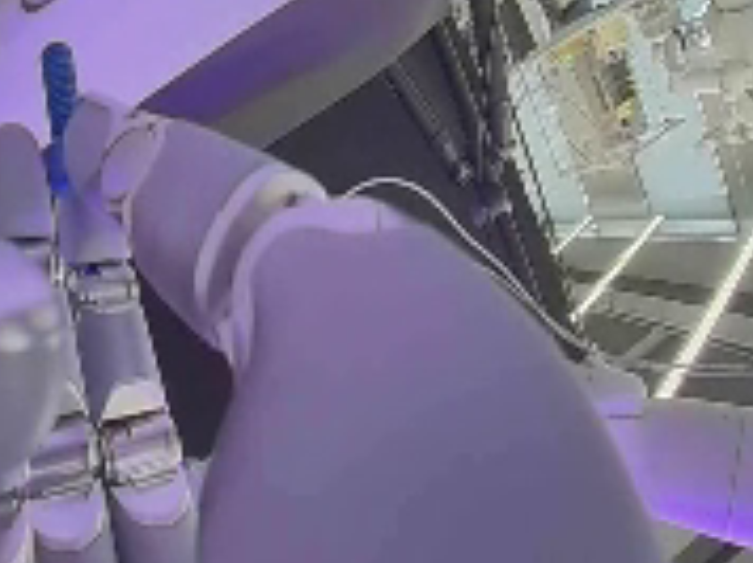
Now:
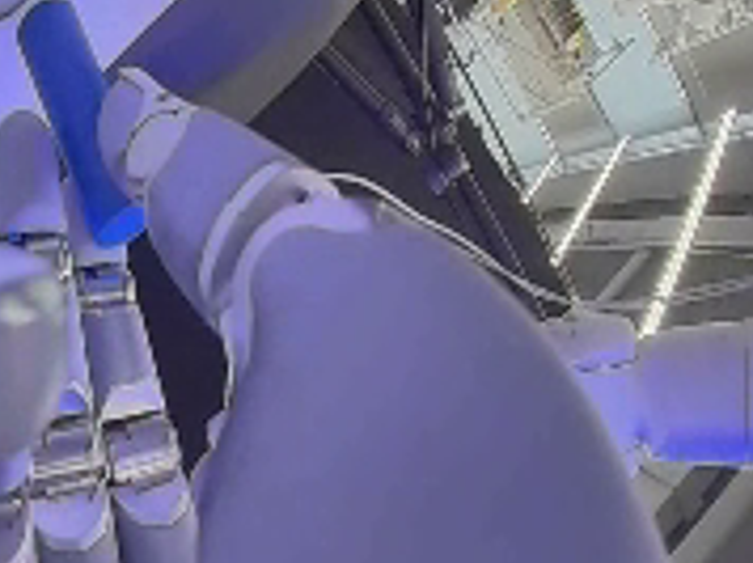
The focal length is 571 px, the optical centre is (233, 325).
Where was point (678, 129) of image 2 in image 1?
[714, 219]
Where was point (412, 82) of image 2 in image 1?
[467, 114]
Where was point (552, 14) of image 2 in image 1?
[606, 77]
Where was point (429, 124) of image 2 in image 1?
[478, 158]
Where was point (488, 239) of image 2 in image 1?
[520, 276]
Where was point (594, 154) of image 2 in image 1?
[627, 224]
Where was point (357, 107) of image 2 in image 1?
[414, 127]
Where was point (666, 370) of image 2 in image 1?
[666, 434]
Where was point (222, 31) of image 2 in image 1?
[319, 32]
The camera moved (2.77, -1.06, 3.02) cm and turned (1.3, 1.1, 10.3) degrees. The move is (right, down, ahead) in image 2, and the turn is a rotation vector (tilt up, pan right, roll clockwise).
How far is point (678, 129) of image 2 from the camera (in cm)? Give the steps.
Same point in image 1: (714, 219)
Lens distortion: too large to triangulate
Depth ≈ 337.5 cm
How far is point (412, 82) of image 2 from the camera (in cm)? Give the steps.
Same point in image 1: (467, 114)
Lens distortion: too large to triangulate
Depth ≈ 65.1 cm
